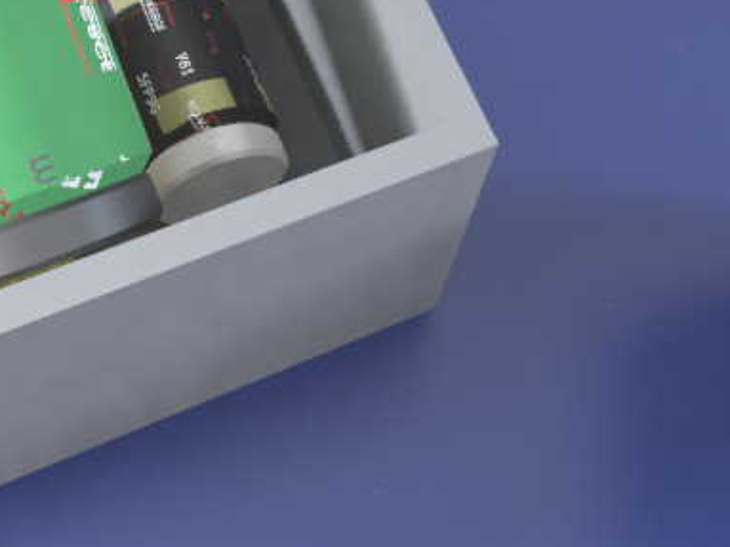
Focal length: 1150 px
Of pixel (42, 12) and the jar located at (189, 81), the one sitting further away is the jar located at (189, 81).
Measured point to point, the jar located at (189, 81) and pixel (147, 119) are 2.2 cm apart.
Pixel (94, 385) is at a depth of 38.9 cm.
Pixel (10, 458) and pixel (42, 12) are 18.9 cm apart.
The camera is separated from pixel (10, 458) by 43.1 cm.
The range from the camera to pixel (147, 119) is 44.6 cm.
From the lens, pixel (113, 441) is about 47.0 cm away.
